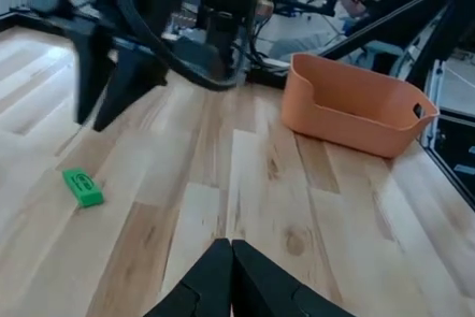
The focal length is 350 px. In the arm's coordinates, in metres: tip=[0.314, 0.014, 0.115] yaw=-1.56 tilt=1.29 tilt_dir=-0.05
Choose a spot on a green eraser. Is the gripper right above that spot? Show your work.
Green eraser: at (81, 184)
Going straight down, the gripper lands: below the image
Offset right in the image: about -0.099 m
Offset up in the image: about 0.180 m
Image right, in the arm's axes = (cos(yaw), sin(yaw)) = (cos(-1.56), sin(-1.56)) = (0.011, -1.000)
Image up, in the arm's axes = (-sin(yaw), cos(yaw)) = (1.000, 0.011)
Move = offset right * image right + offset up * image up = -0.099 * (0.011, -1.000) + 0.180 * (1.000, 0.011) = (0.179, 0.101) m
Target = tip + move = (0.314, 0.014) + (0.179, 0.101) = (0.493, 0.115) m
Distance to move = sqrt(0.179^2 + 0.101^2) = 0.206 m
Lined up (within 0.02 m)? 0.206 >= 0.02, so no
